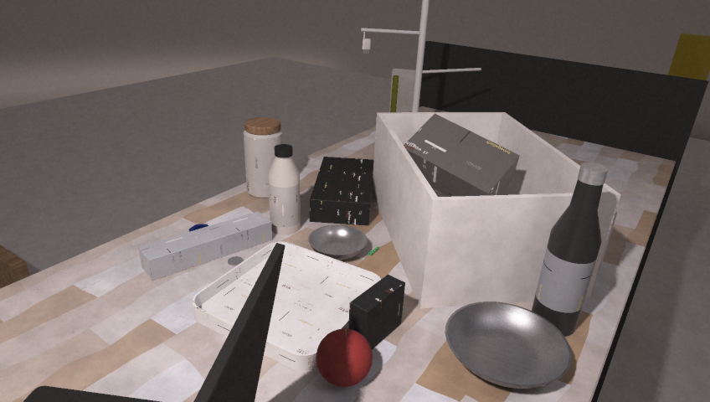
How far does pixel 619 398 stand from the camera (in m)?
1.754

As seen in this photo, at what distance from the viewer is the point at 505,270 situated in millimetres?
708

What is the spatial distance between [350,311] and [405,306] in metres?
0.129

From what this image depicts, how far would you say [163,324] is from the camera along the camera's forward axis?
2.181 feet

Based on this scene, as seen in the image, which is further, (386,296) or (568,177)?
(568,177)

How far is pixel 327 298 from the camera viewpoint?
72.3cm

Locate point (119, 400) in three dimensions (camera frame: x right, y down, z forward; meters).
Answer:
(-0.249, 0.211, 0.538)

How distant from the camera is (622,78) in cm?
129.8

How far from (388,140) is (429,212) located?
0.260 m

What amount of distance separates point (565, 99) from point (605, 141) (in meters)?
0.155

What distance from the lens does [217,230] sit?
2.670 feet

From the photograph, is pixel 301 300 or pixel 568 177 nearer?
pixel 301 300

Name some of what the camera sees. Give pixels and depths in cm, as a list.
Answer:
- bowl [337, 241]: 86.2 cm
- jar [260, 152]: 95.6 cm
- box [342, 192]: 94.1 cm

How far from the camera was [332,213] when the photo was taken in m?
0.917

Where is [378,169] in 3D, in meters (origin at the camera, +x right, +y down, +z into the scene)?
(0.044, -0.061, 0.982)

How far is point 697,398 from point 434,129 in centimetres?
159.3

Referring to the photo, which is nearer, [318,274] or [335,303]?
[335,303]

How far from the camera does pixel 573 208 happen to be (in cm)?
61.7
